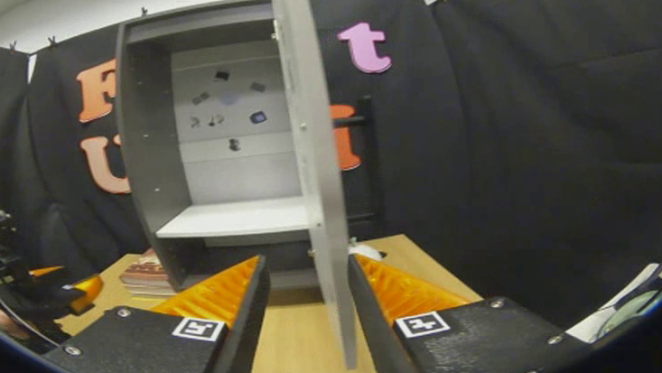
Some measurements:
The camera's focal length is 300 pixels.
Which one is less deep in the scene, the spot at (289,155) or the spot at (181,340)? Reply in plain English.
I'd say the spot at (181,340).
Am I right that the spot at (174,245) is closer to the camera than the spot at (377,13), or not? (Y/N)
Y
Compute the depth of the spot at (348,51) in camera coordinates. Reply in plain English.
About 1075 mm from the camera.
What is the depth value of the spot at (446,109)? Reply in plain English.
1175 mm.
